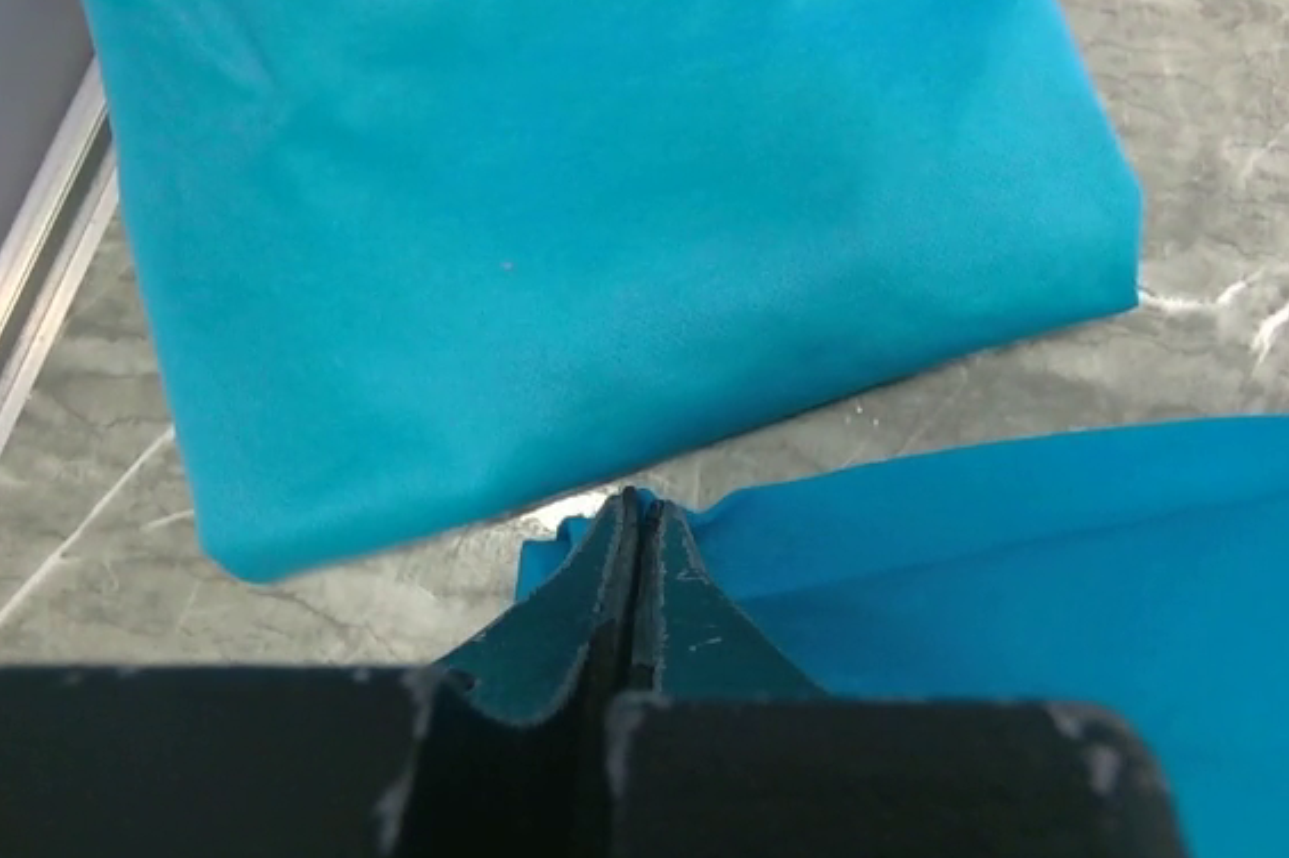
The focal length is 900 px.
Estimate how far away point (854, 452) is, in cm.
24.6
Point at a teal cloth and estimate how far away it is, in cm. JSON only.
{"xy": [541, 174], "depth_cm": 22.1}
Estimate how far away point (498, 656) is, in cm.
8.2
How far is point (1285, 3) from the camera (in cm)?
28.3
